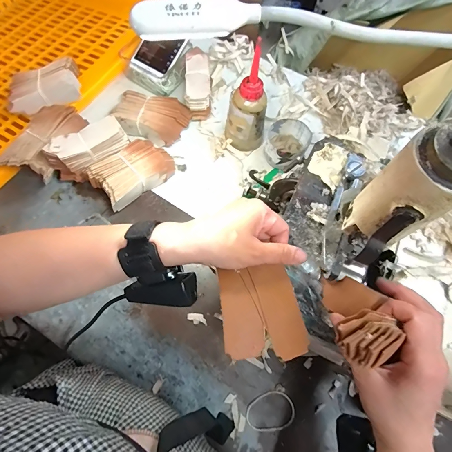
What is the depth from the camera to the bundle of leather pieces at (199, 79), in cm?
53.7
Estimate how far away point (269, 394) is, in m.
0.393
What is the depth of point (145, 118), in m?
0.499
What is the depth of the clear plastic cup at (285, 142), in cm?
51.3
